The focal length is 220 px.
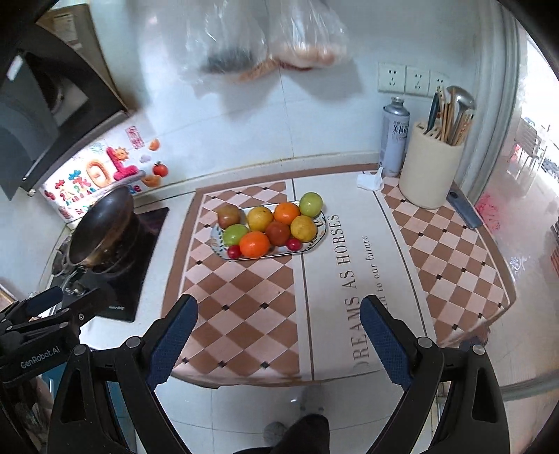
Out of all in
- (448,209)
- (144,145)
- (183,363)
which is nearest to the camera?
(183,363)

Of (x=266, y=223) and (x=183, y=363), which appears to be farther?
(x=266, y=223)

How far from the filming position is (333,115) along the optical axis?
0.52 metres

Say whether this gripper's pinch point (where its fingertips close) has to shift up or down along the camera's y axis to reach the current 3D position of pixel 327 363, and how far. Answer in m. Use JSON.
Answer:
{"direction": "down", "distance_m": 0.183}

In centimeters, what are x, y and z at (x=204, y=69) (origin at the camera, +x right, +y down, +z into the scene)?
(-14.3, -32.8, 30.9)

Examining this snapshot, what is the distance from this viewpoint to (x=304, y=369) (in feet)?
1.06

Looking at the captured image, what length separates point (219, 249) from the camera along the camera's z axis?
0.49 meters

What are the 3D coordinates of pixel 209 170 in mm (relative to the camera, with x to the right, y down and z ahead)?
(-222, -216, 657)

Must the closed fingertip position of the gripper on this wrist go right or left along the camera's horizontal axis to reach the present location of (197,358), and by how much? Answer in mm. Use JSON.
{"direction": "left", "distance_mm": 160}

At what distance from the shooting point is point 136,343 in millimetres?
70

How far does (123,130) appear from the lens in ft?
1.59

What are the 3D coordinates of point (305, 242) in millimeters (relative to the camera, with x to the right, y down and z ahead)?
(60, 11, 460)

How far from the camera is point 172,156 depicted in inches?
23.46

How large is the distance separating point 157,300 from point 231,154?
18.37 inches

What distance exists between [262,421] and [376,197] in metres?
1.13

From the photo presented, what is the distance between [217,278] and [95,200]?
74.1cm

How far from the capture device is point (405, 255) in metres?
0.42

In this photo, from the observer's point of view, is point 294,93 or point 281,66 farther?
point 294,93

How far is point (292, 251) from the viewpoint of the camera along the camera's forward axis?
1.501 ft

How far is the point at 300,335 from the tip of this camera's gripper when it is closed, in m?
0.28

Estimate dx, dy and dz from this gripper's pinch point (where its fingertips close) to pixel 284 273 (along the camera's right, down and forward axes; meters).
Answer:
(0.012, 0.040, 0.322)

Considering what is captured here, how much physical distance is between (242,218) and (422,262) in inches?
17.70

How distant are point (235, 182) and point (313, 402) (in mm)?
1055

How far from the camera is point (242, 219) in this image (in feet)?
1.77

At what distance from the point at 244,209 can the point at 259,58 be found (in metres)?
0.38

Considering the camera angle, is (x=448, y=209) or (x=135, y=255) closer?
(x=448, y=209)

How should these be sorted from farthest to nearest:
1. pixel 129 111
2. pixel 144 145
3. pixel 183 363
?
pixel 144 145 > pixel 129 111 > pixel 183 363
